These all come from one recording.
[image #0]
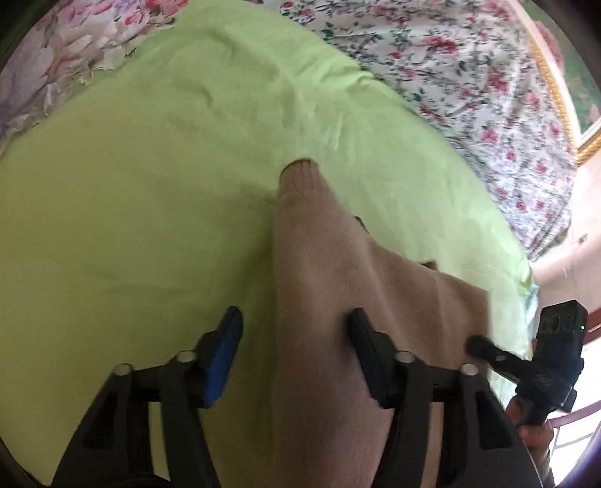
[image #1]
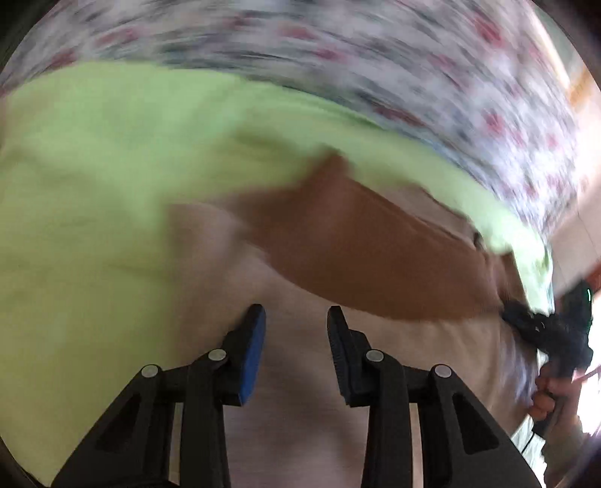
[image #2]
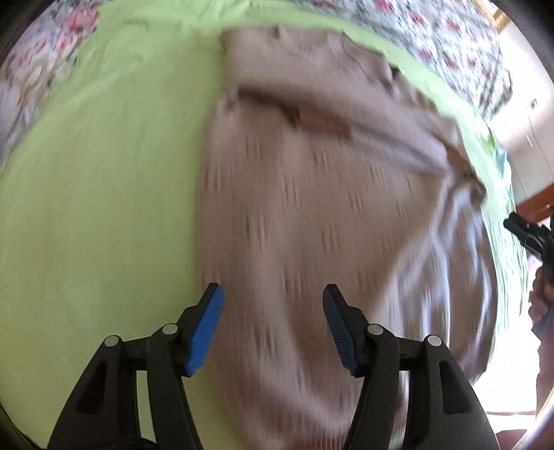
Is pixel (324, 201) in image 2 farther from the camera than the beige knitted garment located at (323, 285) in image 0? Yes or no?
yes

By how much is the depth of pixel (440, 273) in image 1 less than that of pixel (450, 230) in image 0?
159 millimetres

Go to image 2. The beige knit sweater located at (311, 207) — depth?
152 millimetres

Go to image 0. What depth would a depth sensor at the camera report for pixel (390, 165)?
274 millimetres

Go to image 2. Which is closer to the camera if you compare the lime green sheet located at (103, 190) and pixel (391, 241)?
the lime green sheet located at (103, 190)

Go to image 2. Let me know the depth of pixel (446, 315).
171 millimetres

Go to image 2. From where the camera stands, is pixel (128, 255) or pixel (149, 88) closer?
pixel (128, 255)

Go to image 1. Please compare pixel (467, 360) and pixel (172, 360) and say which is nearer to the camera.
pixel (172, 360)

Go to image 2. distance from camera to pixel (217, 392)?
100 millimetres

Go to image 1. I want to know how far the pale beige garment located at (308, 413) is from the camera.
94 millimetres

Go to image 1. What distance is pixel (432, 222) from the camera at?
179 millimetres

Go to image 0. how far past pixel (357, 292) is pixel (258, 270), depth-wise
22 millimetres

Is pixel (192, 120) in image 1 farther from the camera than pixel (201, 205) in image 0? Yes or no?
no

